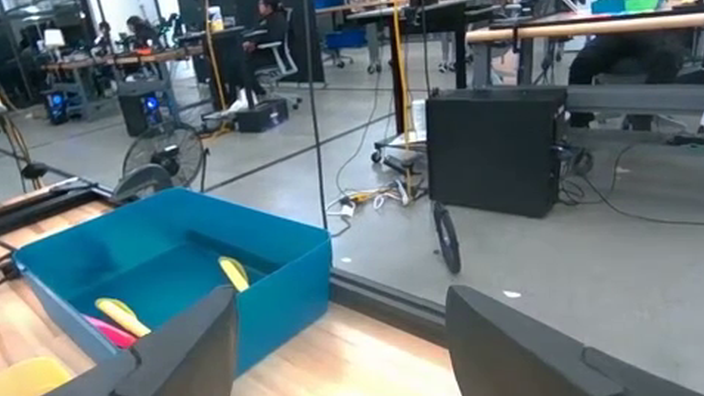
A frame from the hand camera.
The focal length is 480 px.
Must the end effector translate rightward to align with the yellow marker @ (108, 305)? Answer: no
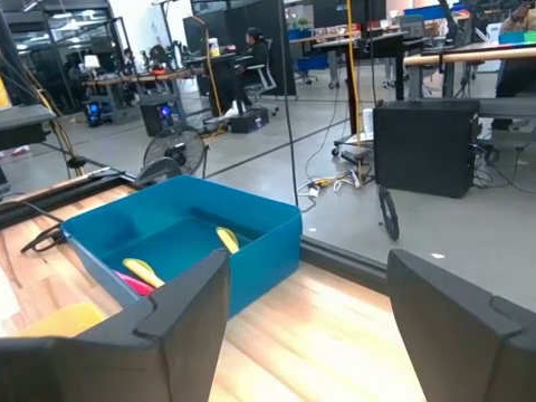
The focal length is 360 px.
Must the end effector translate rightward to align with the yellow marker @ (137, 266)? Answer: no
